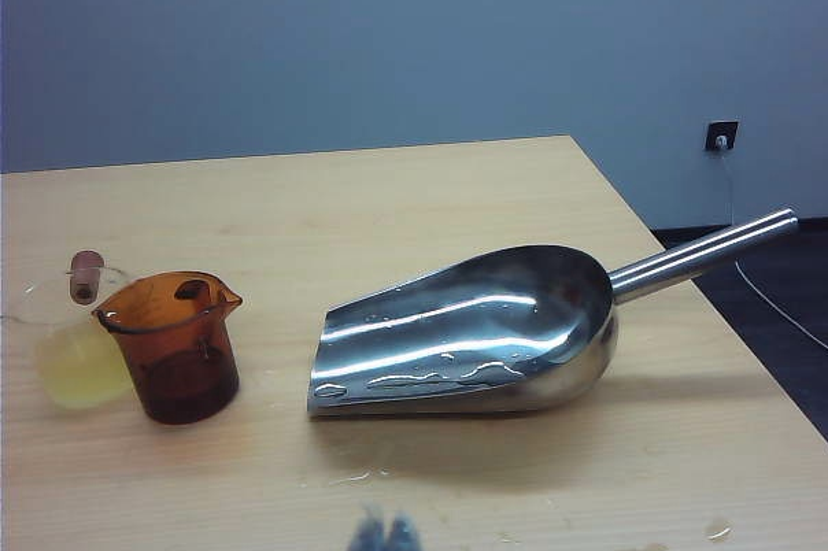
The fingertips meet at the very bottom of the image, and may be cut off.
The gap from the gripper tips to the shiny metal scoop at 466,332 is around 26.3 cm.
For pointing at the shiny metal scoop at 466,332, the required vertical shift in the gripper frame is down.
